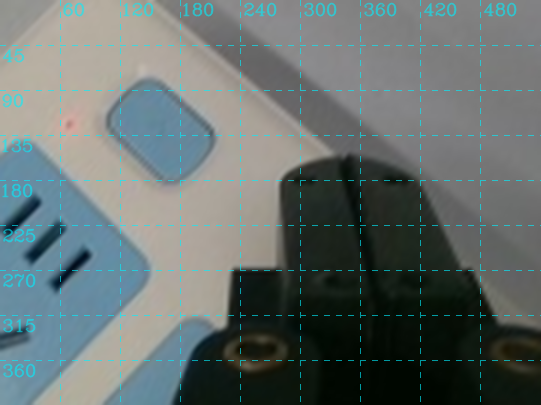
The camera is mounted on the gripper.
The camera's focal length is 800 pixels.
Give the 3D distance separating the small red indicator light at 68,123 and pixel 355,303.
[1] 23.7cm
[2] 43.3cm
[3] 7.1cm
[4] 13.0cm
3

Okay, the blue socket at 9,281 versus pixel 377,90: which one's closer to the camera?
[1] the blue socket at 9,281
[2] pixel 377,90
1

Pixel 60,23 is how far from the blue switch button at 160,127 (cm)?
2.7cm

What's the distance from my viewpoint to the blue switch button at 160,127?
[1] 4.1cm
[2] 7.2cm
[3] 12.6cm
3

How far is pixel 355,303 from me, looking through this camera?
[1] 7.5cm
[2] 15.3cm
1

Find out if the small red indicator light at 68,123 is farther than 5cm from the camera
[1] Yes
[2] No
1

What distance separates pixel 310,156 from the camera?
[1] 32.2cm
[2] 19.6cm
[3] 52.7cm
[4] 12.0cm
4

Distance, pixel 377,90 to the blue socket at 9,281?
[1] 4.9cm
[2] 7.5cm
2

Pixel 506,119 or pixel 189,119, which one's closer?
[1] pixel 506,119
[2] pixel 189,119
2

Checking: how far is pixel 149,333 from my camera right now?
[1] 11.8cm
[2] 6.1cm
1

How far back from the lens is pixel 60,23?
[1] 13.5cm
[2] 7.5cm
1

